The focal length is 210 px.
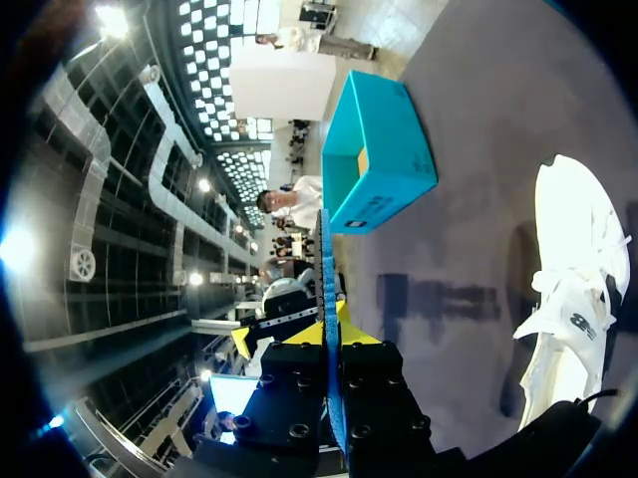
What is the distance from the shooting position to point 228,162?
6.689 metres

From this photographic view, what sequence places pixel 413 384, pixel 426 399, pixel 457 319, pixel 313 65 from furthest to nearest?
pixel 313 65 → pixel 413 384 → pixel 426 399 → pixel 457 319

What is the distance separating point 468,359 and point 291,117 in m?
6.378

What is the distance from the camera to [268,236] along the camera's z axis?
24.787ft

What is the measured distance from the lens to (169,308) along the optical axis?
4.556m

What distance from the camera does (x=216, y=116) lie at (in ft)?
17.012

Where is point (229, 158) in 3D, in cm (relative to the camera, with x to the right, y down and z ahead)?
(-380.2, -317.3, 659.6)

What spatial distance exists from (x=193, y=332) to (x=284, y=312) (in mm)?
7335

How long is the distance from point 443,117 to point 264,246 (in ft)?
25.459

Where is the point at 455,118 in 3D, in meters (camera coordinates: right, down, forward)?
(0.206, -0.214, 0.261)

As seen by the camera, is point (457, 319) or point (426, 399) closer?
point (457, 319)

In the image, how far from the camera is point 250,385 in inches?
60.09

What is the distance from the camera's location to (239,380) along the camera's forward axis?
151.4cm

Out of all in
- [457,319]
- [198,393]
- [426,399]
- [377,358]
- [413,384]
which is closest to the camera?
[377,358]

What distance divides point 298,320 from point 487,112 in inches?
15.88

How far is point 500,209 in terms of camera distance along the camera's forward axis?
205 mm

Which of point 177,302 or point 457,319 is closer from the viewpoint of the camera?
point 457,319

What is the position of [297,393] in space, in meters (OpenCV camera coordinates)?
(-0.014, 0.057, 0.065)

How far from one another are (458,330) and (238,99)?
6212mm

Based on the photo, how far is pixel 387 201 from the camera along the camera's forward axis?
0.413 metres

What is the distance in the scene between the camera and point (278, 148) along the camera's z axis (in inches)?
262.72

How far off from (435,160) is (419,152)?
3.4cm

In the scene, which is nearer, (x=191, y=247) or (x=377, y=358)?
(x=377, y=358)
